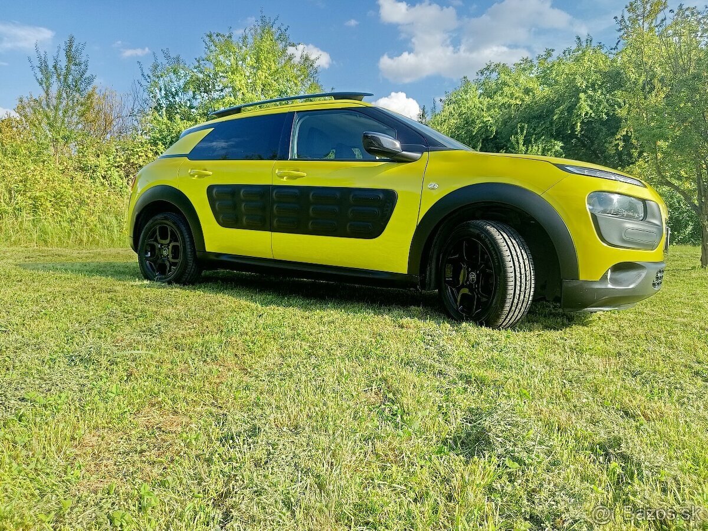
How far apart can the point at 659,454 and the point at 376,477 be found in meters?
1.00

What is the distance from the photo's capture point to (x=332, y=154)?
411 centimetres

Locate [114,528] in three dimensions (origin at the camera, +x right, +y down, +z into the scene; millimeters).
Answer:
(-646, 709, 1263)

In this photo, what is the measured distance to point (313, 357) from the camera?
2.60 meters

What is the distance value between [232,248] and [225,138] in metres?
1.16

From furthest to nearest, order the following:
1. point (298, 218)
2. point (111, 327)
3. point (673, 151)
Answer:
point (673, 151)
point (298, 218)
point (111, 327)

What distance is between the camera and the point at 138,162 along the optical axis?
14.1 metres

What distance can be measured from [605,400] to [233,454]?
1626 mm

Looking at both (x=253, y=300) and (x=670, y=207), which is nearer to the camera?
(x=253, y=300)

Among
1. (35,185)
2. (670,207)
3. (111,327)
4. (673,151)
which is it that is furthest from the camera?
(670,207)

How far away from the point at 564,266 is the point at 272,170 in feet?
8.51

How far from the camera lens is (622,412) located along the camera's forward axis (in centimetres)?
201

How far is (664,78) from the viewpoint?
9.45 meters

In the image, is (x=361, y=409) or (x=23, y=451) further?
(x=361, y=409)

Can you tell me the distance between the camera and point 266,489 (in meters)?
1.40

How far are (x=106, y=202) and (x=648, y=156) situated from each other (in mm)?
12502

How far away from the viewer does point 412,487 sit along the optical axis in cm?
143

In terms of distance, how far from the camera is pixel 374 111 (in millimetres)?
3996

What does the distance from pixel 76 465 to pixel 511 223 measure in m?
3.10

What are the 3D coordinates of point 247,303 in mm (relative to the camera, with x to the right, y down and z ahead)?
(-894, 320, 3934)

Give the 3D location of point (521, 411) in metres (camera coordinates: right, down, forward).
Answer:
(0.69, 0.60, 1.93)

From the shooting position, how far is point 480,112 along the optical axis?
69.4 feet

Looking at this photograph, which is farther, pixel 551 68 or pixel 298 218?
pixel 551 68
